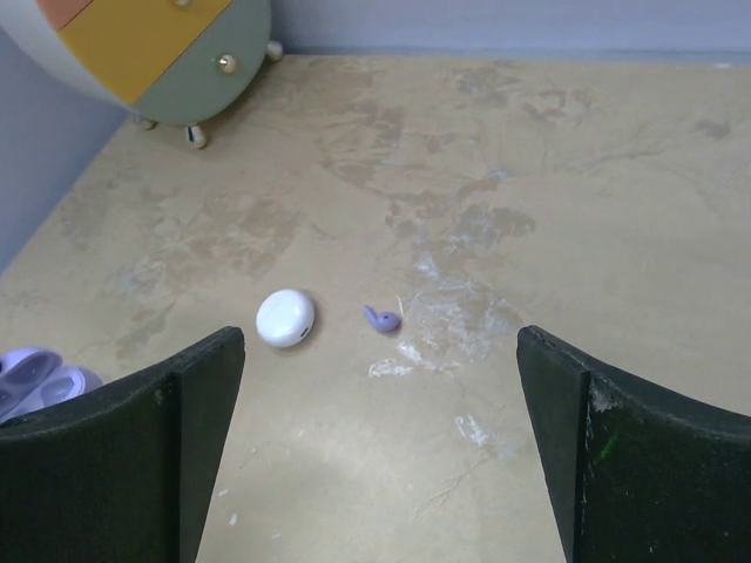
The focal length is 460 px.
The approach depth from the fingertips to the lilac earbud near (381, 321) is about 0.118 m.
